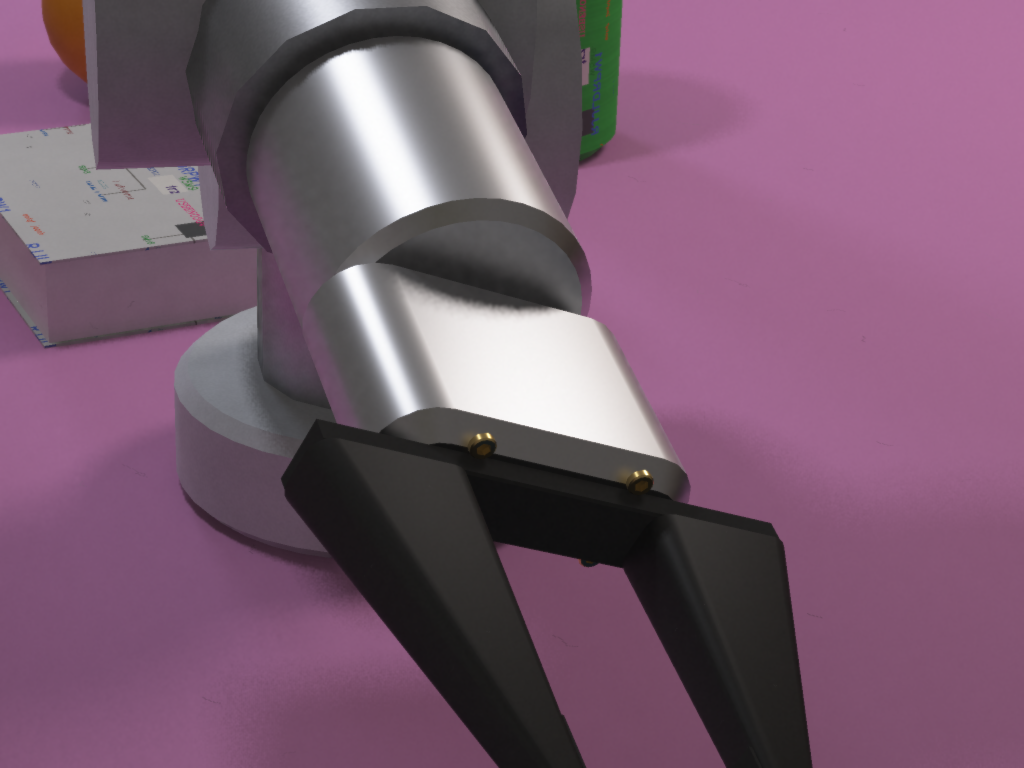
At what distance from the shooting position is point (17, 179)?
0.878m

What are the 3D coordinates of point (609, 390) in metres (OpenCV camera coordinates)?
(0.018, 0.001, 0.480)

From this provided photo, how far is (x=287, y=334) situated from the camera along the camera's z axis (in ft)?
2.332

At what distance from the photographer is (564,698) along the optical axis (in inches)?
25.46

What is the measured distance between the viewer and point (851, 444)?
0.782 meters

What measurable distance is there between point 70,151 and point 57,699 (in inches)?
12.29

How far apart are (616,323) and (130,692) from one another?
0.269 metres

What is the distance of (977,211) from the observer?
96.2cm

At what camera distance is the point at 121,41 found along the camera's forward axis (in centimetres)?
54.6

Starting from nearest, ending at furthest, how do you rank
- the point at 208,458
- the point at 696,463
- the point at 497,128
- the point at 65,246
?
the point at 497,128
the point at 208,458
the point at 696,463
the point at 65,246

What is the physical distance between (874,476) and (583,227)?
0.683 ft

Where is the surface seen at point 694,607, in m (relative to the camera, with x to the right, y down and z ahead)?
(0.032, 0.039, 0.448)

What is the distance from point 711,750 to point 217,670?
0.127 m

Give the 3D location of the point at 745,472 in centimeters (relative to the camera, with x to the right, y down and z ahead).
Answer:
(6.9, 2.6, 76.2)

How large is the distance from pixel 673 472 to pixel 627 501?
0.014 m

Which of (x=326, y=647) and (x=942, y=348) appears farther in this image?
(x=942, y=348)

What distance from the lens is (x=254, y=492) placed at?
0.704 metres

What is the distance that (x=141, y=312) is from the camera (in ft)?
2.747

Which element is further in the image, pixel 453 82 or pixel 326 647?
pixel 326 647

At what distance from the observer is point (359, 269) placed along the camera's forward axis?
47.3cm

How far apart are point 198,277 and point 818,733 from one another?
0.975 ft

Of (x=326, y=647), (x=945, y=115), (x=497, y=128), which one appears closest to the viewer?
(x=497, y=128)

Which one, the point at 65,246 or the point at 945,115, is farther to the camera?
the point at 945,115
